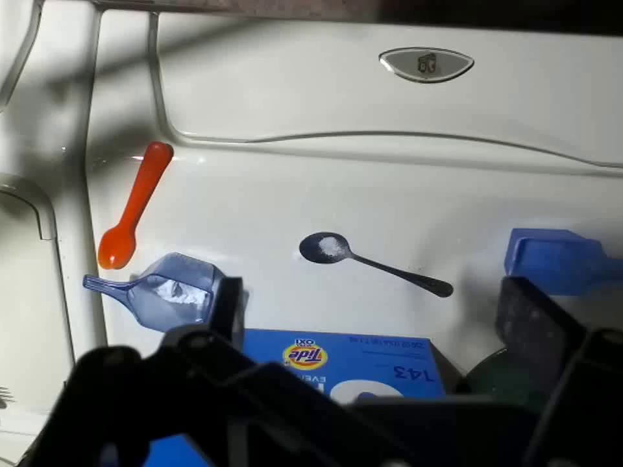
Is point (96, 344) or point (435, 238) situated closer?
point (435, 238)

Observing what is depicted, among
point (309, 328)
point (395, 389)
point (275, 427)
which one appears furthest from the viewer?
point (309, 328)

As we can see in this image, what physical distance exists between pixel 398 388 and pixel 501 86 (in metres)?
0.315

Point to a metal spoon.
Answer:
(327, 248)

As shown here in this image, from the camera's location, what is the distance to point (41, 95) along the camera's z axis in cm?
47.6

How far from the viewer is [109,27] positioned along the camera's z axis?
1.608 feet

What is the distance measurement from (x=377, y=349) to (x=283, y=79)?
0.305 metres

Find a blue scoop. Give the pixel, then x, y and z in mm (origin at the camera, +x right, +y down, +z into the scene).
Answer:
(172, 295), at (-151, 67, 509)

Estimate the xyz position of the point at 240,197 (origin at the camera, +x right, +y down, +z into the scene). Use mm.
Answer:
(-75, -38, 498)

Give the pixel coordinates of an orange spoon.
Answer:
[134,207]

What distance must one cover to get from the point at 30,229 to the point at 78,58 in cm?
18.8

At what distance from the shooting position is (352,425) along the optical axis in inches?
3.12

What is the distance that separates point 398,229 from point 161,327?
27.3cm

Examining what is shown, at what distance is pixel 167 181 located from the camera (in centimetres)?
49.4

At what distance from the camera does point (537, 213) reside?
1.633 feet

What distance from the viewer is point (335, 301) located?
0.544 m

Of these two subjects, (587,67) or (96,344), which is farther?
(96,344)

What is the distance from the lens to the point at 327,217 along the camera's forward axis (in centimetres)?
50.4

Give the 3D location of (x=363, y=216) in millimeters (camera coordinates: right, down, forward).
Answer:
(54, -17, 504)

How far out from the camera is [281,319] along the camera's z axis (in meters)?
0.556
